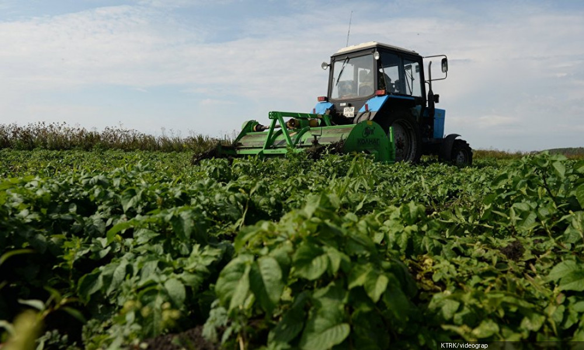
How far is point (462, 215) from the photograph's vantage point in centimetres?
313

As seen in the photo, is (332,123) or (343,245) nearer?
(343,245)

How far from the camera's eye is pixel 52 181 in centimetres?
294

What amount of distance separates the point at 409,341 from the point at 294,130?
6756 mm

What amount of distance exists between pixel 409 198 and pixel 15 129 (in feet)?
48.4

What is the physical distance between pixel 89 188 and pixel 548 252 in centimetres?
308

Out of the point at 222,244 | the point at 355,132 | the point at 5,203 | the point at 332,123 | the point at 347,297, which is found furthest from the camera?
the point at 332,123

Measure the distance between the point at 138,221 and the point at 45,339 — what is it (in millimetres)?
663

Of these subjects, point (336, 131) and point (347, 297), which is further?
point (336, 131)

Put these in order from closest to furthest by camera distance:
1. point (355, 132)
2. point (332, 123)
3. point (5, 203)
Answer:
point (5, 203)
point (355, 132)
point (332, 123)

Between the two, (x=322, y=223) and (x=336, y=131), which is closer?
(x=322, y=223)

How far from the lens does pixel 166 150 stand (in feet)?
50.3

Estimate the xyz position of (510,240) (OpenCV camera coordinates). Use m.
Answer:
(1.37, 0.41, 2.56)

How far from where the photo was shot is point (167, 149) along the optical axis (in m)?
15.4

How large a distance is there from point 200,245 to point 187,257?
0.13m

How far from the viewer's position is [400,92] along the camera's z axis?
9367mm

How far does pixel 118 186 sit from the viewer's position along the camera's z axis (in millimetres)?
3055

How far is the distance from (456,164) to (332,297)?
1014 cm

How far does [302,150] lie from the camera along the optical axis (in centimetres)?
627

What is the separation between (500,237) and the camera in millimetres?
2922

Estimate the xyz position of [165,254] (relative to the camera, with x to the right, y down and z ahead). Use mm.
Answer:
(-658, 412, 2119)

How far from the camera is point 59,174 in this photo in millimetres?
4398

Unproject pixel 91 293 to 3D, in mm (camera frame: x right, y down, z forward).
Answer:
(-993, 590, 2021)
